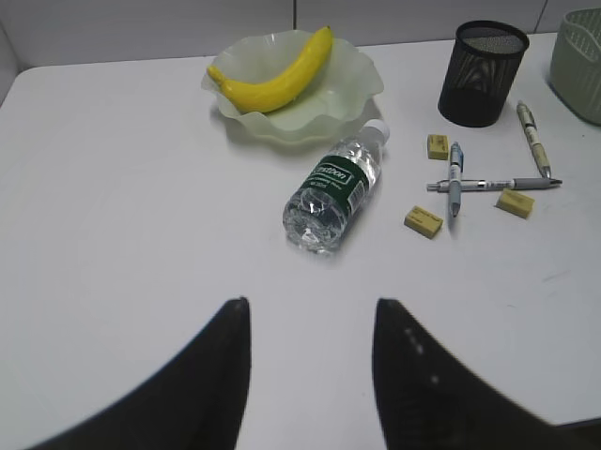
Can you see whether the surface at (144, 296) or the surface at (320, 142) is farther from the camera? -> The surface at (320, 142)
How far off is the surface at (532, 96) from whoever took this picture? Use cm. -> Approximately 63.0 centimetres
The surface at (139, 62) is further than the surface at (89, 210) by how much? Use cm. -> Approximately 20.4 centimetres
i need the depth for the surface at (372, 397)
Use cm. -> Approximately 35.0 centimetres
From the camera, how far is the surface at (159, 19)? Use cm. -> Approximately 65.2 centimetres
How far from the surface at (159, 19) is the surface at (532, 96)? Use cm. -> Approximately 52.5 centimetres
